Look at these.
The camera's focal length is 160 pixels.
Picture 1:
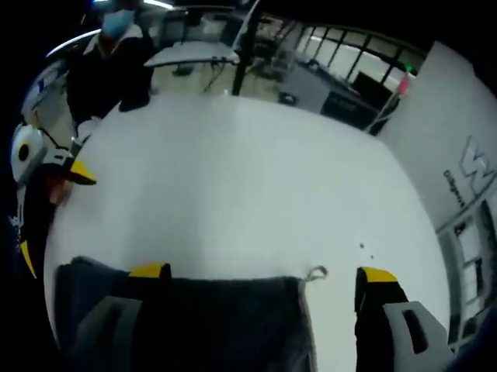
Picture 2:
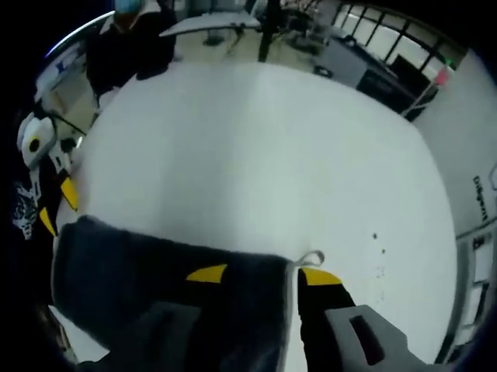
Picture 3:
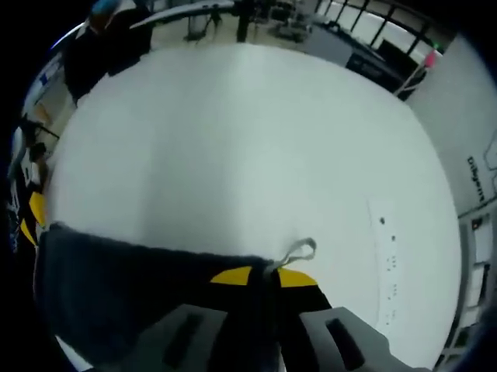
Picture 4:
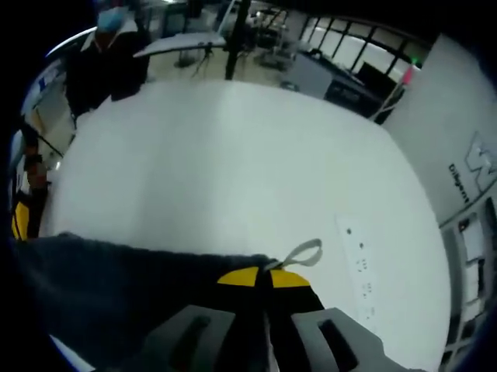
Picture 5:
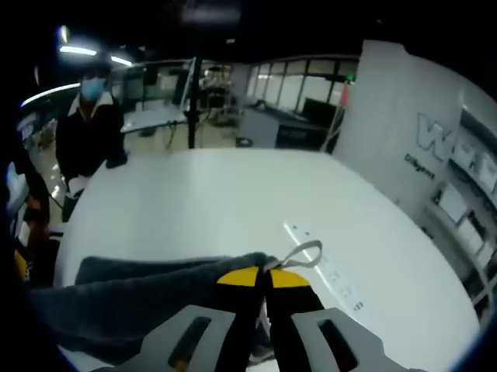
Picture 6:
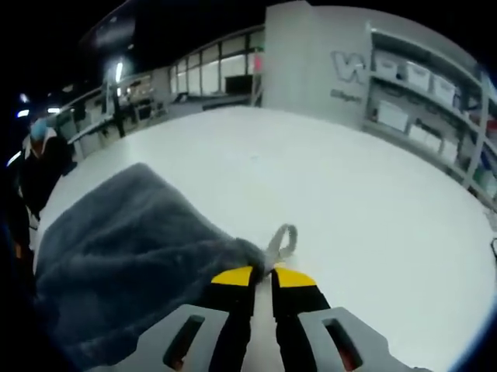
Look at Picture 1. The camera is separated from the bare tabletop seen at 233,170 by 268 millimetres.
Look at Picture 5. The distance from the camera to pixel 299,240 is 339 millimetres.
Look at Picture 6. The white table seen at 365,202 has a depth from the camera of 207 millimetres.
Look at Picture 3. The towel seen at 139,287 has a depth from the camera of 97 millimetres.
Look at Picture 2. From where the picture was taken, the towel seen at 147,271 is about 143 millimetres away.
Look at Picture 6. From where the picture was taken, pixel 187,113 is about 2135 millimetres away.
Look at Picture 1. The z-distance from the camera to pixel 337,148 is 426 millimetres.
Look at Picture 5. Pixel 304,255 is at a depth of 305 millimetres.
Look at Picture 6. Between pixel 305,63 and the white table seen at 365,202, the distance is 2543 millimetres.
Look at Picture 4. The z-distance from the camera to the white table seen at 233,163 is 246 millimetres.
